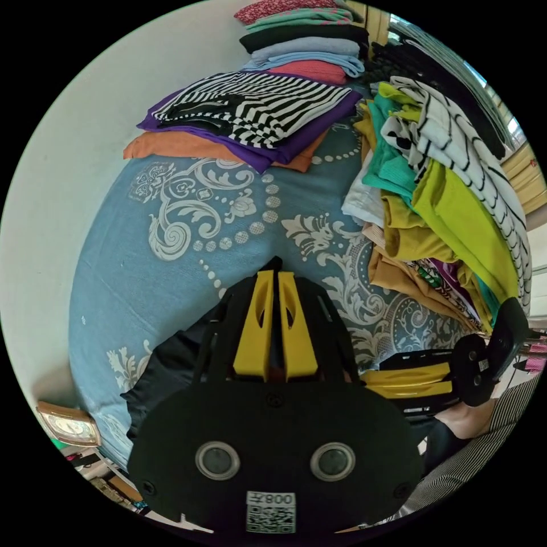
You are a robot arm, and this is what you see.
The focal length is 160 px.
(1) i need the depth for point (x=207, y=388)
I need it in inches.
Solution: 1.9
(2) How far is point (x=396, y=319) from where the picture was taken? I need it in inches.
Solution: 8.4
(3) If I'm looking through this camera, how far away is point (x=159, y=172)? I need it in inches.
Solution: 10.9
